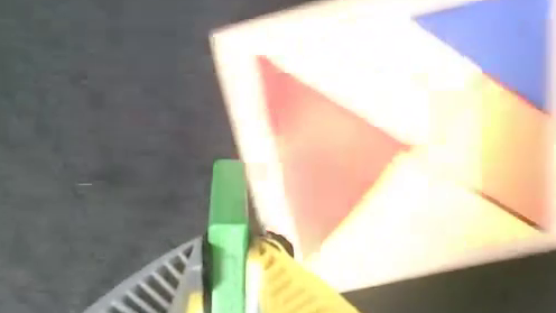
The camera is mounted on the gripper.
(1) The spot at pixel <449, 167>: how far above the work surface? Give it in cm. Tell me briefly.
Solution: Its height is 0.0cm.
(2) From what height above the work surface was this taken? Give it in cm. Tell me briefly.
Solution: It's 17.2cm up.
